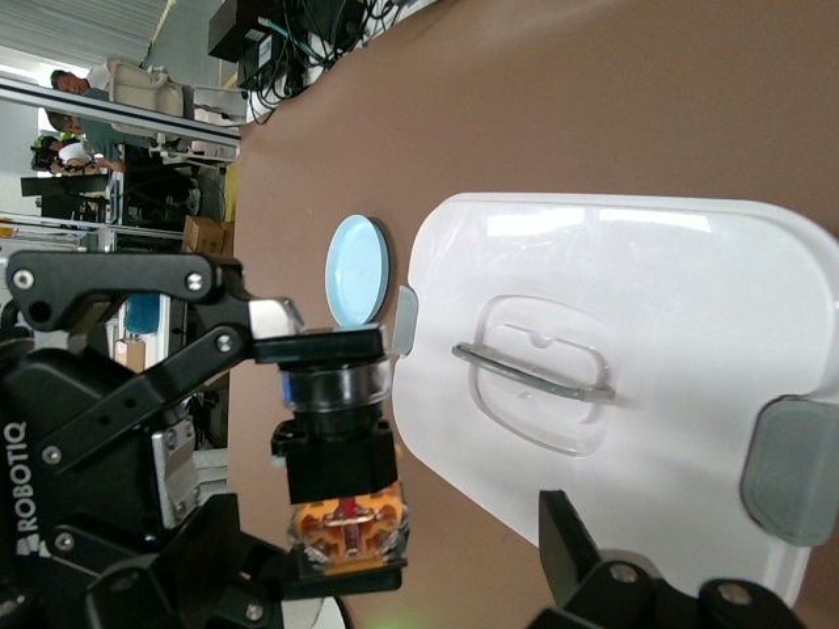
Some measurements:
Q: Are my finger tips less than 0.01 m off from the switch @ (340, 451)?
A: no
